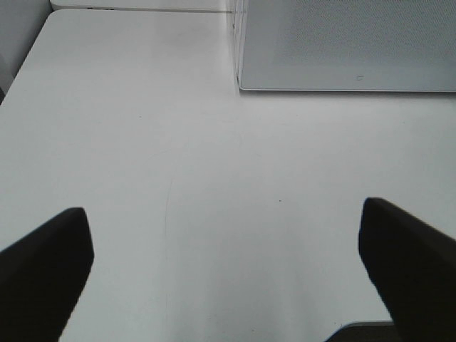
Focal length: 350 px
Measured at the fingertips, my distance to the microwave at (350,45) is 433mm.
